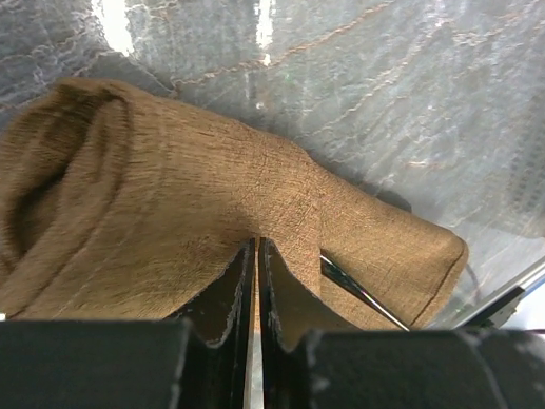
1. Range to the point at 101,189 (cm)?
The camera is 11.1 cm from the point at 101,189.
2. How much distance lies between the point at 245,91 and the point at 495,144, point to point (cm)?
~20.3 cm
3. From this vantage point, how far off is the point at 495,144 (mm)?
That's 269 mm.
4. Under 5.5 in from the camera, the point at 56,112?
Yes.
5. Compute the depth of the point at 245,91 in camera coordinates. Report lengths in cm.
That's 13.6 cm.
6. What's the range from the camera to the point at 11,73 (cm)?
Approximately 9.5 cm.
